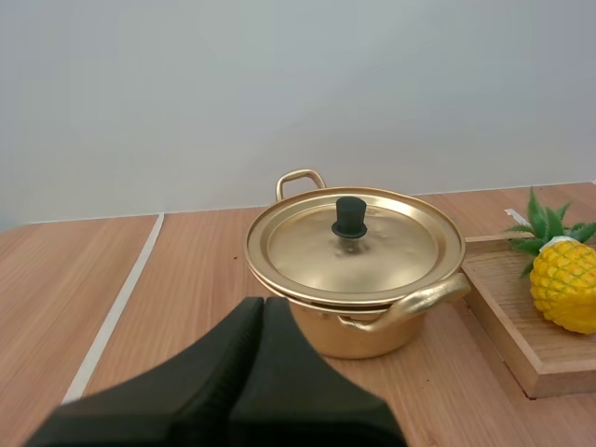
which of the pot at (359, 280) and the surface at (484, 75) does the camera see from farther away
a) the pot at (359, 280)
b) the surface at (484, 75)
b)
Range to the surface at (56, 90)?
a) 40 centimeters
b) 10 centimeters
c) 81 centimeters
d) 20 centimeters
a)
Compute the depth difference, the surface at (278, 60) minus the surface at (36, 306).
a) 12 centimeters
b) 7 centimeters
b)
What distance is there between the surface at (484, 75) and the pot at (359, 280)?
a) 72 centimeters
b) 34 centimeters
b)
